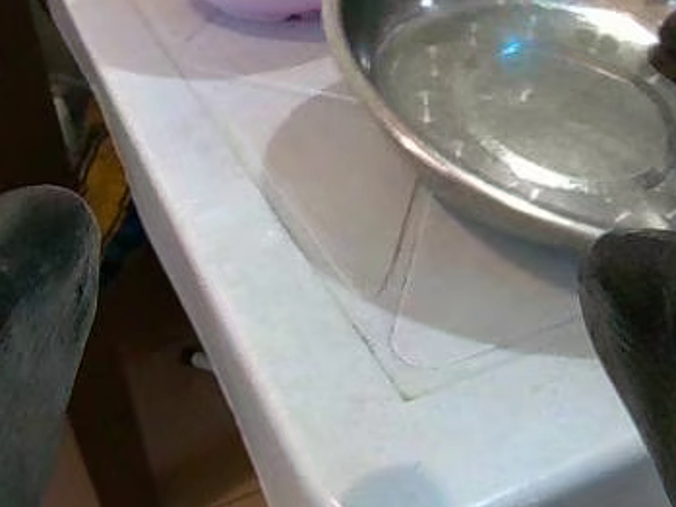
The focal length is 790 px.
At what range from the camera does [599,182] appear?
0.765 ft

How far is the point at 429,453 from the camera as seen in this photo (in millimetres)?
163

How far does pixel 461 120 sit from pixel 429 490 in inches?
5.04

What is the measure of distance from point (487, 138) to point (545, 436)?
0.354 feet

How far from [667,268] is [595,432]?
0.281ft

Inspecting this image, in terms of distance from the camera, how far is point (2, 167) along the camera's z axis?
543 mm

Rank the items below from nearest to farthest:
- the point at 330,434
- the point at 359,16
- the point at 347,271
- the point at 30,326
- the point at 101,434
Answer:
the point at 30,326
the point at 330,434
the point at 347,271
the point at 359,16
the point at 101,434

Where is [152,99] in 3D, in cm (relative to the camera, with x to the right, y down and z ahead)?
(-6.8, -5.7, 28.2)

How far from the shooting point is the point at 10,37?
47.9cm

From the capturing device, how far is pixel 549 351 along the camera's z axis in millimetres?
183

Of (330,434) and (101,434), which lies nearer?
(330,434)

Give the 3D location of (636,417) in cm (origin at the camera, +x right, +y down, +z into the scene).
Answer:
(3.4, 1.9, 9.3)

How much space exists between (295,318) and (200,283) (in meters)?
0.04

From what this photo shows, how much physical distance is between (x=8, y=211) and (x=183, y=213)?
0.485 feet

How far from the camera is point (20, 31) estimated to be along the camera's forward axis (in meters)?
0.48

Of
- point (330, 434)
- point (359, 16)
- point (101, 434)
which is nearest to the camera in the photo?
point (330, 434)

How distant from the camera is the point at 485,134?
0.24 m

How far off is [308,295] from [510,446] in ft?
0.20

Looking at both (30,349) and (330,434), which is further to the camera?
(330,434)

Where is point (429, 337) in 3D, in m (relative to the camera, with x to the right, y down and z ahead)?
(0.021, 0.019, 0.188)

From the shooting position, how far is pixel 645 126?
254 millimetres

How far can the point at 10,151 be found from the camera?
537 mm

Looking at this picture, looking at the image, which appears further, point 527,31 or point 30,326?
point 527,31
